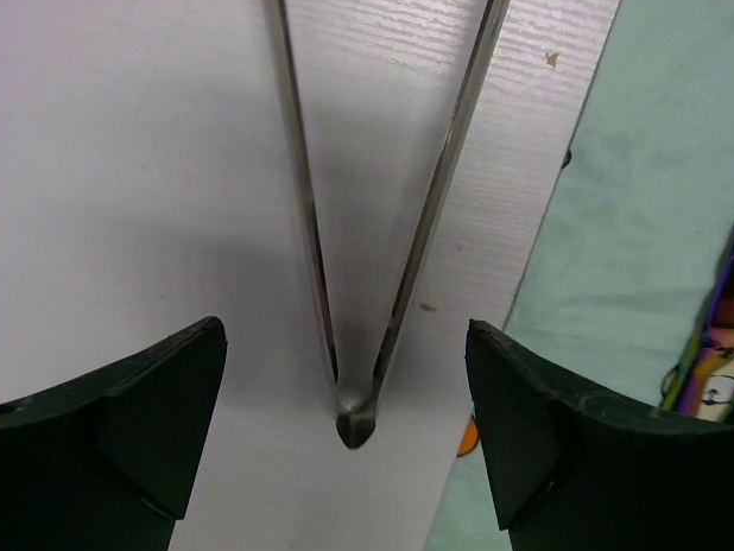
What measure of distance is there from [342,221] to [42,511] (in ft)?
0.46

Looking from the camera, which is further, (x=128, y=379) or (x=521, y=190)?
(x=521, y=190)

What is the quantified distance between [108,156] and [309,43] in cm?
9.1

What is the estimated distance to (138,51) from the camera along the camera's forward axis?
0.549 feet

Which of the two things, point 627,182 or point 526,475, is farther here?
point 627,182

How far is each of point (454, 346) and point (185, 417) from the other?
0.12 meters

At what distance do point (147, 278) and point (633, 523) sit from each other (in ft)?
0.64

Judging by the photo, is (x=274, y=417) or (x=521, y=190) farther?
(x=274, y=417)

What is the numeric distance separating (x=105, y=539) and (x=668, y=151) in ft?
0.67

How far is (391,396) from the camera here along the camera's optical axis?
0.22 metres

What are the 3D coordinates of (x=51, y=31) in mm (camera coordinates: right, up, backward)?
(-114, 88, -166)

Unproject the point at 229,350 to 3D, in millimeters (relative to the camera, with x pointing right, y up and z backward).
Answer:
(-63, -35, -212)

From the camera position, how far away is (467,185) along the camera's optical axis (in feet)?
0.59

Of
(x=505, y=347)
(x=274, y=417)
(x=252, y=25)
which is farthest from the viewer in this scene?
(x=274, y=417)

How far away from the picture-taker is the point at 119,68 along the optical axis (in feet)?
0.56

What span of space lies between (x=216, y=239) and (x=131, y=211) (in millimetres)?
37

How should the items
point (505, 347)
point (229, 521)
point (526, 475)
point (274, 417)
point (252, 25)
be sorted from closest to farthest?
point (526, 475) < point (505, 347) < point (252, 25) < point (274, 417) < point (229, 521)

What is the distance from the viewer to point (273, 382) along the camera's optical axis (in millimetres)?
218

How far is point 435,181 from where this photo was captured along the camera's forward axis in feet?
0.59

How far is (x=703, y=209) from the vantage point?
179 mm

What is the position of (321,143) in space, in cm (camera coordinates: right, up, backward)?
(-1.7, 5.0, -17.7)

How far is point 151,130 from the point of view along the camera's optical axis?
0.582 ft

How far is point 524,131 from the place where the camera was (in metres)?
0.17
